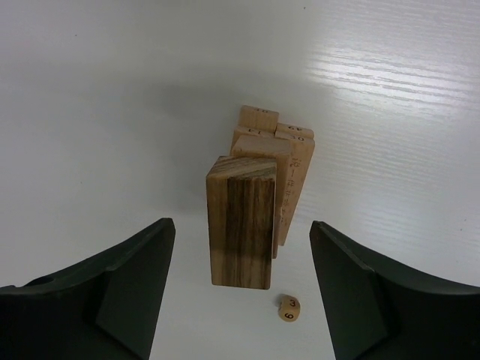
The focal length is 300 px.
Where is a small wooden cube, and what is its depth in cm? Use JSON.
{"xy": [289, 311], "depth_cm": 24.6}
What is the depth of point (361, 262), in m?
0.088
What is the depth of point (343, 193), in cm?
21.2
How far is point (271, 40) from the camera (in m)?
0.180
